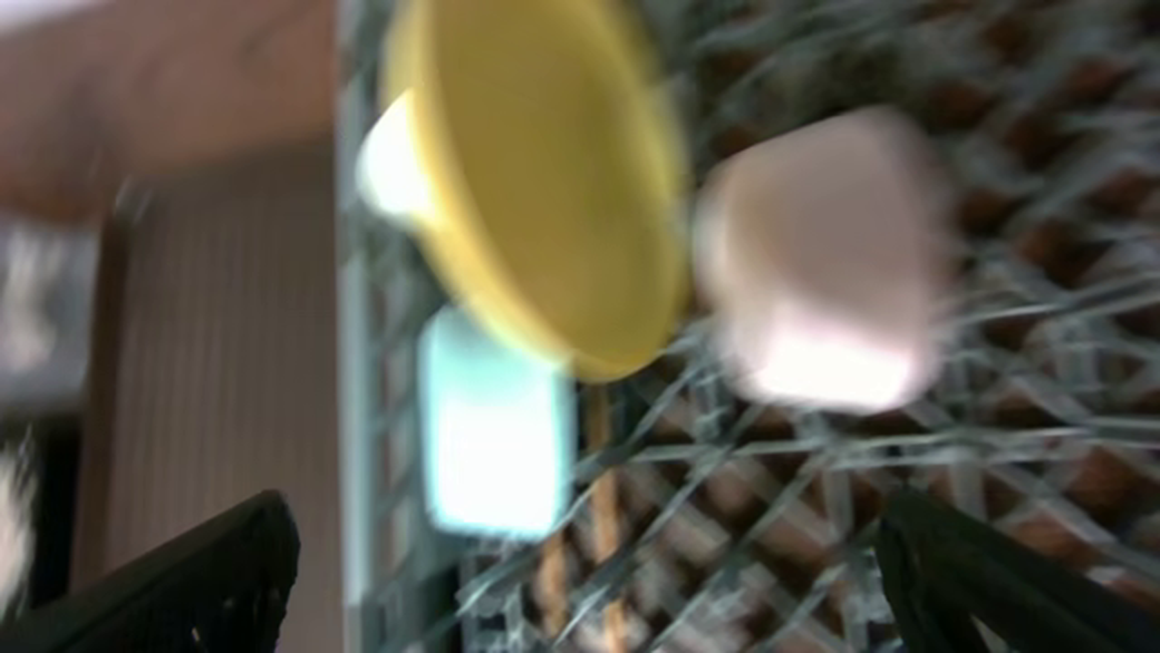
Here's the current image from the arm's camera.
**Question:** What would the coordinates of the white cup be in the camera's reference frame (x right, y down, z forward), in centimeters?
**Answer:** (-8.9, -7.5, 27.7)

